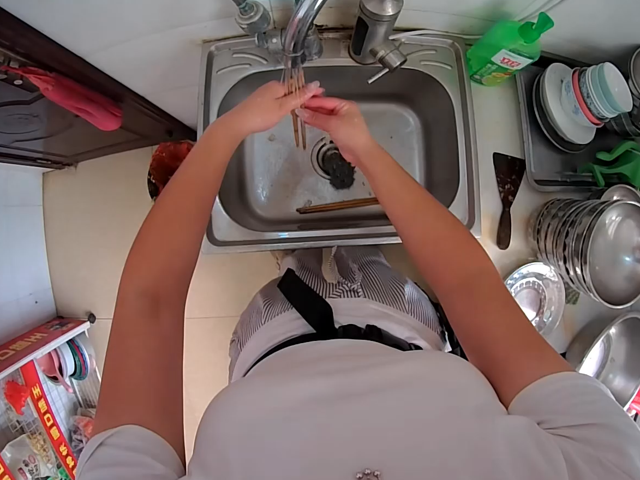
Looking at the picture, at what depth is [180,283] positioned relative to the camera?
1.036ft

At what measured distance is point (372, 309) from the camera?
395mm

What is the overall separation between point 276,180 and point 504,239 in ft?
1.725

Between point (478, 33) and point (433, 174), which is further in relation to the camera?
point (433, 174)

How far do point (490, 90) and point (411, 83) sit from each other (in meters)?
0.181

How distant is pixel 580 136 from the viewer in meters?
0.577

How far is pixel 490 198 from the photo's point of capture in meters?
0.634

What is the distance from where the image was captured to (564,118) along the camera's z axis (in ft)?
1.912

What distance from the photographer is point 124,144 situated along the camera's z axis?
1.208 m

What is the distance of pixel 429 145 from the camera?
0.727 meters

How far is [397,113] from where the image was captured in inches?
29.44

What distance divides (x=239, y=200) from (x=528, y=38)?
0.660 m

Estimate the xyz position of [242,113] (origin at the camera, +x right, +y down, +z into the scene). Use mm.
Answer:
(-95, -148, 371)

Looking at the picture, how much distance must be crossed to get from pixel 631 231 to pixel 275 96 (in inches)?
23.43

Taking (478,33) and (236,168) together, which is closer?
(478,33)

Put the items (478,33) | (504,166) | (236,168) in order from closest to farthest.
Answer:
1. (478,33)
2. (504,166)
3. (236,168)

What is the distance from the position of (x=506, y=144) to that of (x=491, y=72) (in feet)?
0.553

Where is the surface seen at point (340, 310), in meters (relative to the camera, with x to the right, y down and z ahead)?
(0.023, 0.083, 0.390)

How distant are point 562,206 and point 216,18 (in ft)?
2.389

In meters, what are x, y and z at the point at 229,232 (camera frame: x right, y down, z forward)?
(-0.165, -0.013, 0.596)

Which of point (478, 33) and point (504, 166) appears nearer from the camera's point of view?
point (478, 33)

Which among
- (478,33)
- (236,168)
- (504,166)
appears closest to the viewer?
(478,33)

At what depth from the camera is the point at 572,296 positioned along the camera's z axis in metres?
0.653
